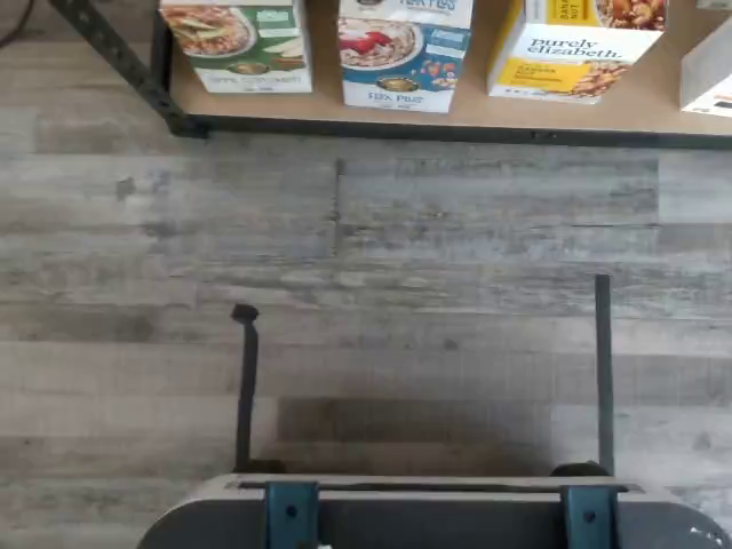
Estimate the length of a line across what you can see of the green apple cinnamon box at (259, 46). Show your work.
True span ≈ 13.0 cm
Opposite edges: (180, 46), (308, 46)
Span in pixels = 308 - 180 = 128 px
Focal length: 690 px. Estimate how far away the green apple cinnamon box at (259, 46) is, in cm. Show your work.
Distance from the camera = focal length · true span / span in pixels = 690 · 13.0 / 128 = 70.1 cm
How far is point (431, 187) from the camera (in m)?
0.910
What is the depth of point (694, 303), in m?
0.899
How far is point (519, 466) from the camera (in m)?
0.887
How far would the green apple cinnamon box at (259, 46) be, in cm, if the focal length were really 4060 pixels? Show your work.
Distance from the camera = focal length · true span / span in pixels = 4060 · 13.0 / 128 = 412.3 cm
